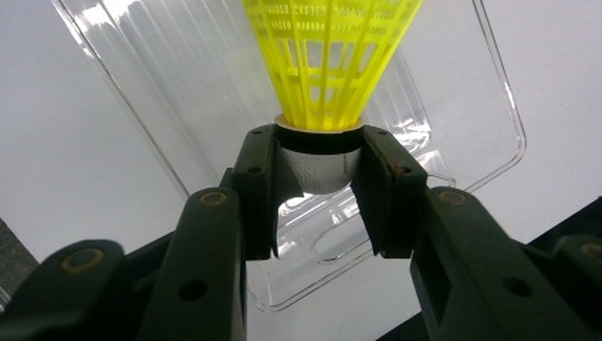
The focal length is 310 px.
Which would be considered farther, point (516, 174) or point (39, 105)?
point (516, 174)

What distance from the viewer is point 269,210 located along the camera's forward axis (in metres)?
0.081

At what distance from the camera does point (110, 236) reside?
0.636 feet

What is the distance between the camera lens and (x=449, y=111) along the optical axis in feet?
0.750

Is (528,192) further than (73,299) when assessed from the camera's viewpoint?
Yes

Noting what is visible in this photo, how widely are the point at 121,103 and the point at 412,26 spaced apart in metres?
0.194

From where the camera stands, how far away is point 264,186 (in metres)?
0.078

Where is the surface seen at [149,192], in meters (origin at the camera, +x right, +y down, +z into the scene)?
(-0.096, 0.014, 0.194)

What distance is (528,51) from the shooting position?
233 millimetres

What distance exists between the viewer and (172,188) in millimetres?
197

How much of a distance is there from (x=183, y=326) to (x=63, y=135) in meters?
0.185

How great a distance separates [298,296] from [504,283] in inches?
7.67

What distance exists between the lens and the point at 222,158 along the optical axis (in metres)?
0.200

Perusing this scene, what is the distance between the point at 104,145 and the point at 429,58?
0.725 feet

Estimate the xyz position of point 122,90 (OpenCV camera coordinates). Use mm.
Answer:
(-105, -47, 180)

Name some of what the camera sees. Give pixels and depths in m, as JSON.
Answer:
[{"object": "tray", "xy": [455, 107], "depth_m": 0.229}, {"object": "white cork", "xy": [320, 171], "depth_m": 0.096}]

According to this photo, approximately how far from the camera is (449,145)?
9.22 inches

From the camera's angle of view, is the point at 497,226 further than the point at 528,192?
No
